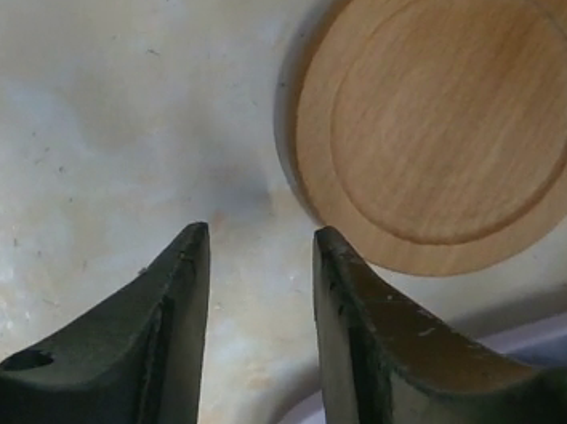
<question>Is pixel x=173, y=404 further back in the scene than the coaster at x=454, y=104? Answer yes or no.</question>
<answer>No</answer>
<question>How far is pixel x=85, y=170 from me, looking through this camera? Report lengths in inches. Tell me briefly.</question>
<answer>From the viewpoint of this photo, pixel x=85, y=170 is 6.2in away.</answer>
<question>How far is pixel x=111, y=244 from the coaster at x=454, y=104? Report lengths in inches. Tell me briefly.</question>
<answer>The vector from pixel x=111, y=244 to the coaster at x=454, y=104 has a length of 3.8in.</answer>
